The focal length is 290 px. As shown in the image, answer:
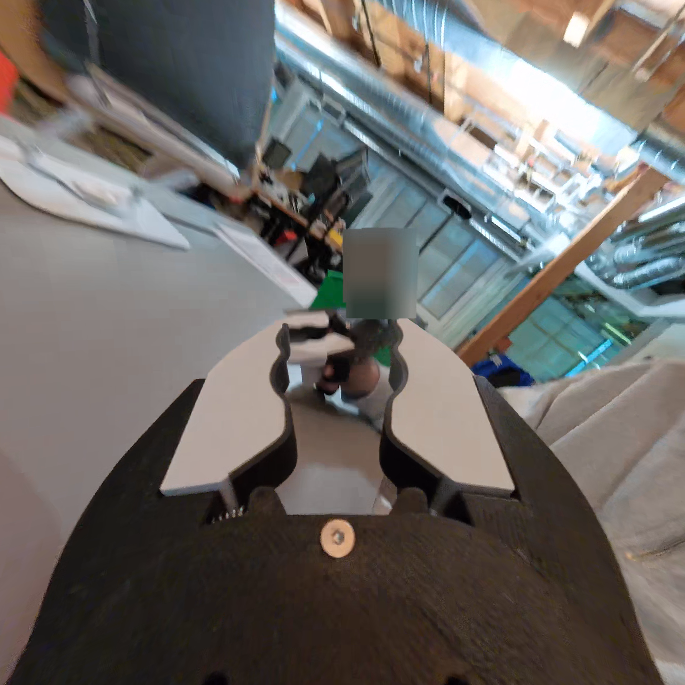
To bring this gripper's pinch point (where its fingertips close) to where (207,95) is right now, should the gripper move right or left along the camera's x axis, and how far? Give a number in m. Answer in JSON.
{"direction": "left", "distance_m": 0.179}

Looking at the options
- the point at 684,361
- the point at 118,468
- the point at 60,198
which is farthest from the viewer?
the point at 60,198

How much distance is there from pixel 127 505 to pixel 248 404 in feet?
0.107

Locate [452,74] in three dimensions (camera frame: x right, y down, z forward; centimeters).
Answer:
(138.2, -335.6, 359.7)

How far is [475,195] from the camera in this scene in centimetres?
493.4

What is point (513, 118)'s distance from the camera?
153.12 inches

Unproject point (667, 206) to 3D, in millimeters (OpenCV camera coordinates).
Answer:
(2340, -982, 2068)

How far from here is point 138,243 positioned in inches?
15.96

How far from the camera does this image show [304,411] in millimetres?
358

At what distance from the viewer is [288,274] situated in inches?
32.95

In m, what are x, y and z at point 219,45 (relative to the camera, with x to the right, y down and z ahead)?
(-0.162, -0.392, 0.379)

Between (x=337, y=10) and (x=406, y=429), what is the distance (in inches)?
251.14

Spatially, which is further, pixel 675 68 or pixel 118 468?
pixel 675 68

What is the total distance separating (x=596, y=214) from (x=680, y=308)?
4.438 feet

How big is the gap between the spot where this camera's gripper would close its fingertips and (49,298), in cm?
26.2

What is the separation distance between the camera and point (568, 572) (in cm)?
4.9

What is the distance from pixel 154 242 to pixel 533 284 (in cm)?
306.9

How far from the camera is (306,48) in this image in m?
4.956

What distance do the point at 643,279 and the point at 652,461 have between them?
4091mm

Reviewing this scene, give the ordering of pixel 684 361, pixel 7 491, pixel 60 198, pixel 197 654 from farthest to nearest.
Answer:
pixel 60 198 → pixel 684 361 → pixel 7 491 → pixel 197 654

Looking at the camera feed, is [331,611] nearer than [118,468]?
Yes

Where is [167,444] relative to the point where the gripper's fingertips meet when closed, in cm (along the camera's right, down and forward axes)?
(-4.2, 3.5, -7.3)

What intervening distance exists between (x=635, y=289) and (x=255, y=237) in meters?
4.659

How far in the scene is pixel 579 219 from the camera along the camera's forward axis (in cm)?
341.0

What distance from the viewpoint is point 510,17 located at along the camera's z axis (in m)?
2.084

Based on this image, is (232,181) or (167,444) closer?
(167,444)

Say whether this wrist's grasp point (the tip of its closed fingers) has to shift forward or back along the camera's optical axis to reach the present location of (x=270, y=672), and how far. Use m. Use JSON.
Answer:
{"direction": "back", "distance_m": 0.107}
